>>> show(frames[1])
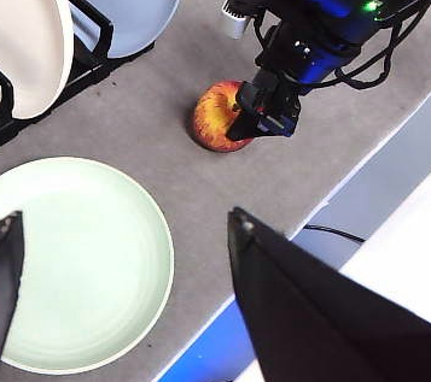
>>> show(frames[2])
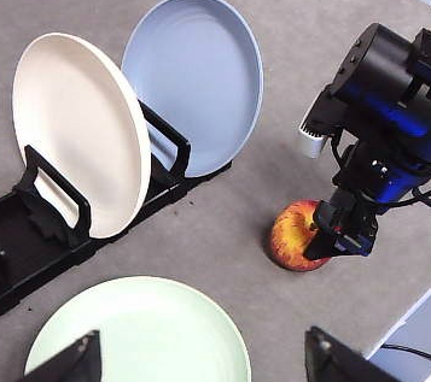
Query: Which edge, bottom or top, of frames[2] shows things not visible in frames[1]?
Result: top
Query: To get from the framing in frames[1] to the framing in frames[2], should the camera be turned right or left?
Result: left
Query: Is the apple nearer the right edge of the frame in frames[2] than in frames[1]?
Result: yes
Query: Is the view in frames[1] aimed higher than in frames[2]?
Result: no
